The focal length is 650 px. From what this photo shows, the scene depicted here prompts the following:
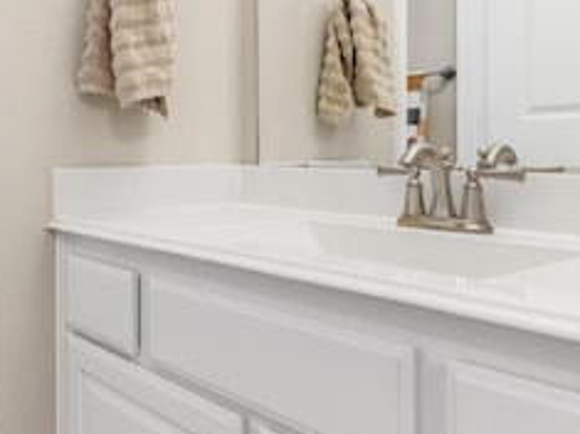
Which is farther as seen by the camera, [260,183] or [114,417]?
[260,183]

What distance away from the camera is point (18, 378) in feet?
3.96

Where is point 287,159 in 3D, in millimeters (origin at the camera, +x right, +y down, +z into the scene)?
(-20, -139, 1540)

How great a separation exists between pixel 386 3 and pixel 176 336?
2.68 ft

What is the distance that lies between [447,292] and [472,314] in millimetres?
42

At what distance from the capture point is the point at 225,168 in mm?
1564

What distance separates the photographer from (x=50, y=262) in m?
1.23

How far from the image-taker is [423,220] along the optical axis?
1.20 meters

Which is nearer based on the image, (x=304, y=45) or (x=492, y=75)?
(x=492, y=75)

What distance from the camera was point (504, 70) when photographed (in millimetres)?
1209

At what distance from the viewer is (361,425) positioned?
784 millimetres

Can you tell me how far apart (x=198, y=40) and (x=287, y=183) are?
0.39 m

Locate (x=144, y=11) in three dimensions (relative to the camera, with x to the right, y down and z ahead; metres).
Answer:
(-0.28, -0.40, 1.19)

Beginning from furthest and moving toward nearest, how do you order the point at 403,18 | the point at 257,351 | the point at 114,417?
the point at 403,18, the point at 114,417, the point at 257,351

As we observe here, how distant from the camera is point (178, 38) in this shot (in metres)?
1.42

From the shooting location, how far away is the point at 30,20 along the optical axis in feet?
3.77

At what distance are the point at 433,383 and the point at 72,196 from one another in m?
0.78

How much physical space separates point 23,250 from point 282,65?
2.42 ft

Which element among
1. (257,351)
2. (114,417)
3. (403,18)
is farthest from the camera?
(403,18)

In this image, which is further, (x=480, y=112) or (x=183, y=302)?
(x=480, y=112)

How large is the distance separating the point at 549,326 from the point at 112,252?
69 centimetres

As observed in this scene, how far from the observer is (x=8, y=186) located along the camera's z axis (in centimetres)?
115

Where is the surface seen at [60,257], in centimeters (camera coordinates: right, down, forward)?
(-45, 8, 122)
